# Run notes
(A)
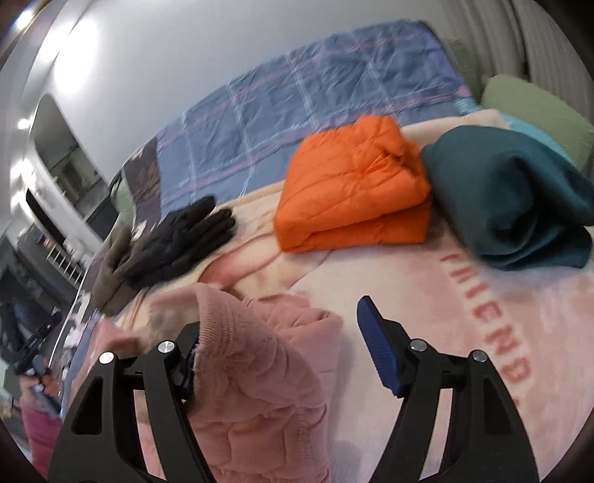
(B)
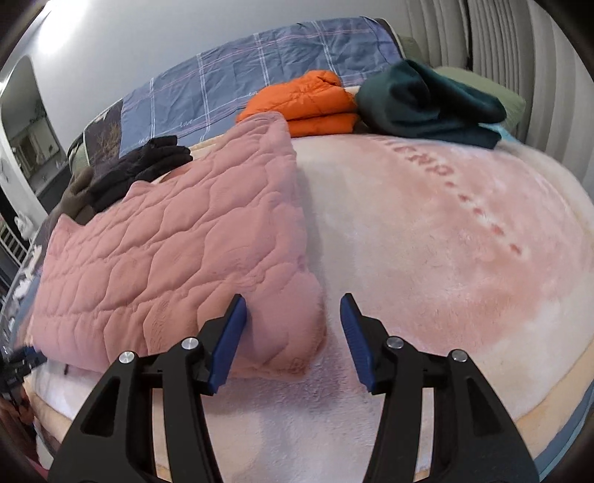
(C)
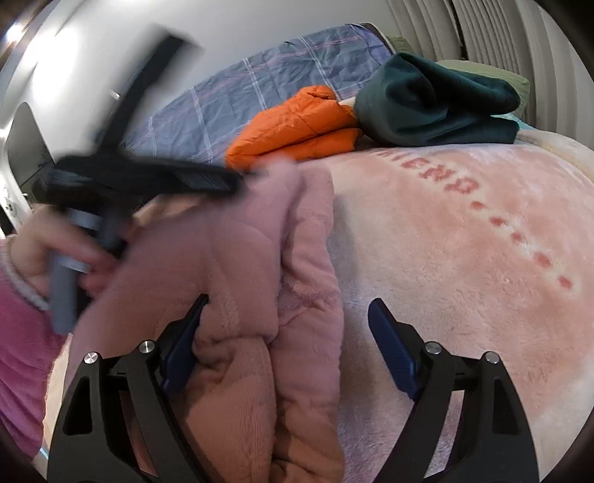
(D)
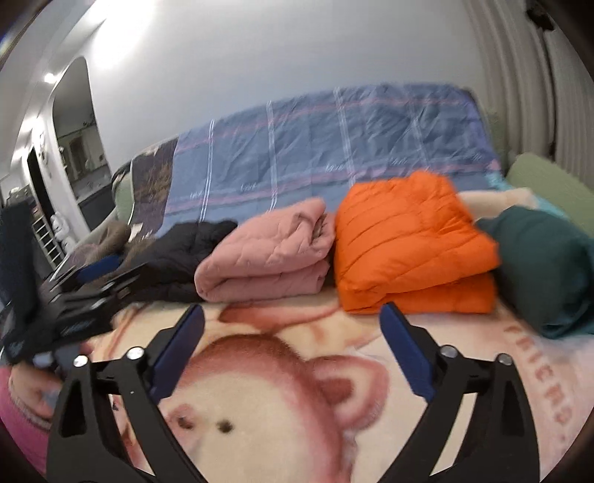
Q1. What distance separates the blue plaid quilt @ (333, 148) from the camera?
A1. Measured from the camera, the blue plaid quilt @ (333, 148) is 86 centimetres away.

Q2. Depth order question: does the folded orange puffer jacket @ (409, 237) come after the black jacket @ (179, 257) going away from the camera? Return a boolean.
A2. False

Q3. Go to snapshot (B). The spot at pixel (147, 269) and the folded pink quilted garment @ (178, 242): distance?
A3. Taking depth into account, the spot at pixel (147, 269) and the folded pink quilted garment @ (178, 242) are 3 centimetres apart.

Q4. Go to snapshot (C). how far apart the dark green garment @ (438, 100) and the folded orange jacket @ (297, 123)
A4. The estimated distance from the folded orange jacket @ (297, 123) to the dark green garment @ (438, 100) is 21 centimetres.

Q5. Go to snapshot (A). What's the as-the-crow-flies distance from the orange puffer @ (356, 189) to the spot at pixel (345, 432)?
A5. The actual distance between the orange puffer @ (356, 189) and the spot at pixel (345, 432) is close to 27 centimetres.

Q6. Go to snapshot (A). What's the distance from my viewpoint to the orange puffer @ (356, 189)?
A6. The camera is separated from the orange puffer @ (356, 189) by 28 centimetres.

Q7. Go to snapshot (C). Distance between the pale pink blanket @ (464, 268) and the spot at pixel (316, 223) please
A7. distance from the pale pink blanket @ (464, 268) to the spot at pixel (316, 223) is roughly 10 centimetres

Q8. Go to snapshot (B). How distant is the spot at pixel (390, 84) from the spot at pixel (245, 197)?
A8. The distance of the spot at pixel (245, 197) from the spot at pixel (390, 84) is about 29 centimetres.

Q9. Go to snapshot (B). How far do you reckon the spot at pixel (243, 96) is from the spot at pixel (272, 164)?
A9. The spot at pixel (272, 164) lies at a distance from the spot at pixel (243, 96) of about 94 centimetres.

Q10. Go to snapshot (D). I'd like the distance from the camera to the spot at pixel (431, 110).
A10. The spot at pixel (431, 110) has a depth from the camera of 74 centimetres.

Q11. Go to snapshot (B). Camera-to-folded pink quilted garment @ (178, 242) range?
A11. The scene depth at the folded pink quilted garment @ (178, 242) is 15 centimetres.

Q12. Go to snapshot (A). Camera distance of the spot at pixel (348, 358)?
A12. The distance from the camera to the spot at pixel (348, 358) is 20 centimetres.

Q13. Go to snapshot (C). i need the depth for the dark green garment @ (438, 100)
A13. Looking through the camera, the dark green garment @ (438, 100) is about 22 centimetres away.

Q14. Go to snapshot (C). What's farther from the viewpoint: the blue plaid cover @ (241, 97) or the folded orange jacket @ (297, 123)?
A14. Between the folded orange jacket @ (297, 123) and the blue plaid cover @ (241, 97), the one that lies farther from the camera is the blue plaid cover.

